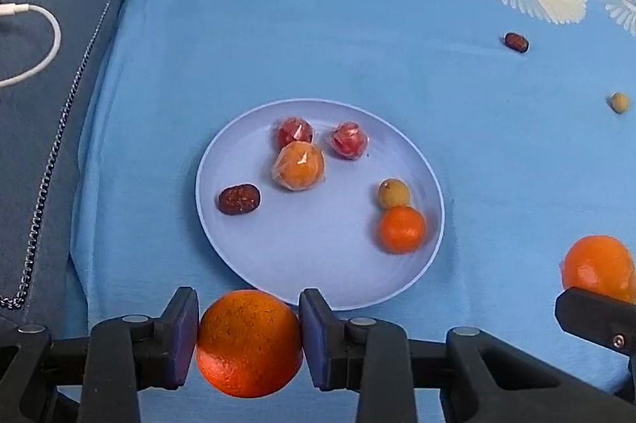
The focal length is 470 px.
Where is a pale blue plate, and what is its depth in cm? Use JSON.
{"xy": [312, 237], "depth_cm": 36.9}
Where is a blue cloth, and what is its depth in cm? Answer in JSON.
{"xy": [525, 145], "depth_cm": 44.2}
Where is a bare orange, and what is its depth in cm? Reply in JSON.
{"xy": [249, 337], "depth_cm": 12.7}
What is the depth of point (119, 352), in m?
0.09
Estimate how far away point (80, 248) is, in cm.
33.4
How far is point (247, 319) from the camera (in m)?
0.13
